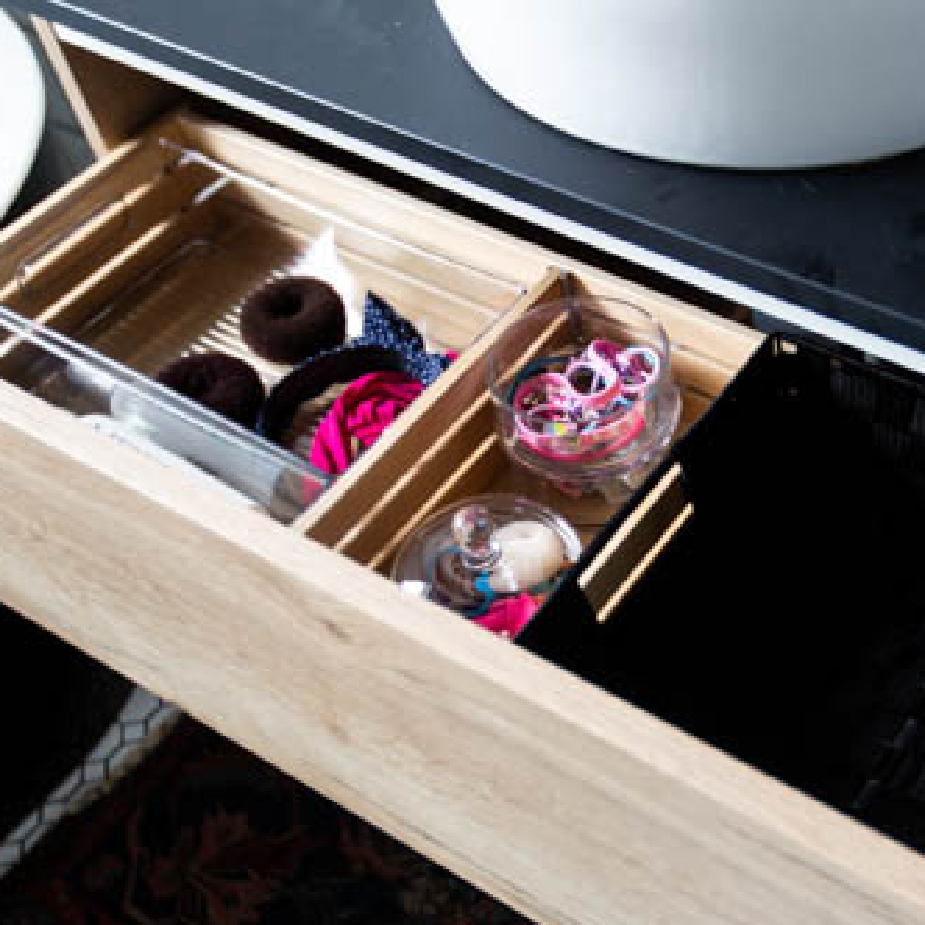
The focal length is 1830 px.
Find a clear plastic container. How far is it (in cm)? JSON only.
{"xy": [157, 416], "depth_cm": 90.0}
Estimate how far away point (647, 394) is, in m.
0.87
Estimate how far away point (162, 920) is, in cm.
126.6
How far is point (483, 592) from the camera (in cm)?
86.2
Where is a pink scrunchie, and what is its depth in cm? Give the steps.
Pixel: (360, 419)
Edges: (313, 463), (410, 377)
Size in the image = √((410 − 313)² + (463 − 377)²) = 130 px
Actual size ≈ 6.5 cm
Depth = focal length × actual size ÷ size in the image = 1830 × 6.5 ÷ 130 = 91.5 cm
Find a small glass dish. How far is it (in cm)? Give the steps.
Pixel: (586, 394)
Edges: (550, 305), (625, 497)
Size in the image = √((625 − 550)² + (497 − 305)²) = 206 px
Actual size ≈ 10.0 cm
Depth = focal length × actual size ÷ size in the image = 1830 × 10.0 ÷ 206 = 88.8 cm
